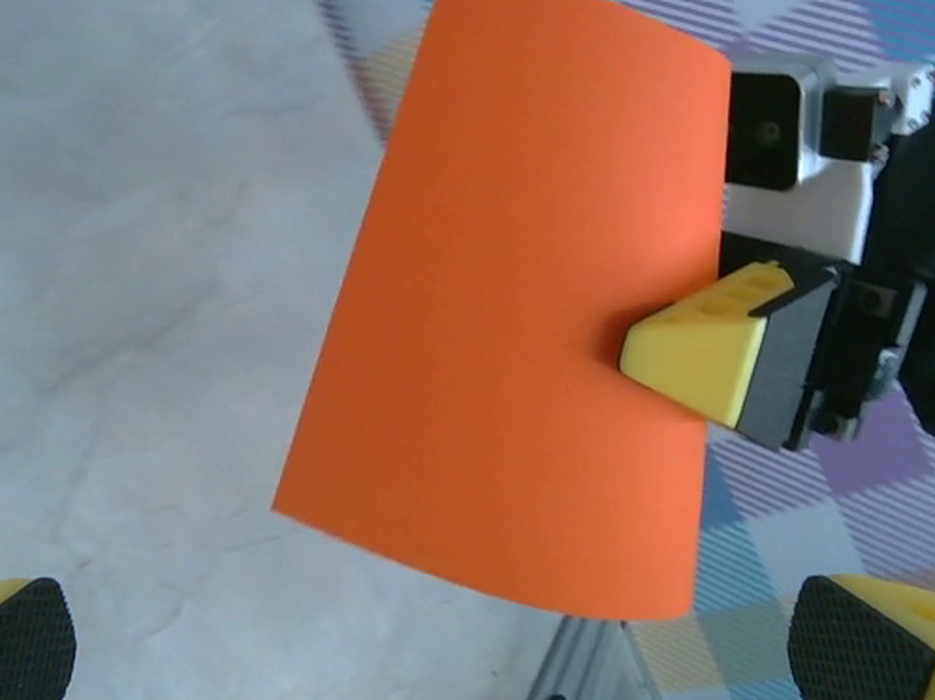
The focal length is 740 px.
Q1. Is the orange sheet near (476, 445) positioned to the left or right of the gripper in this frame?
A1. Right.

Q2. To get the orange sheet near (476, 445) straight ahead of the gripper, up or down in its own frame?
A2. Down.

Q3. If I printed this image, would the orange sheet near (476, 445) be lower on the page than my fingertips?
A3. No.

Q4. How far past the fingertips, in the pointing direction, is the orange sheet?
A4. Approx. 110 millimetres.

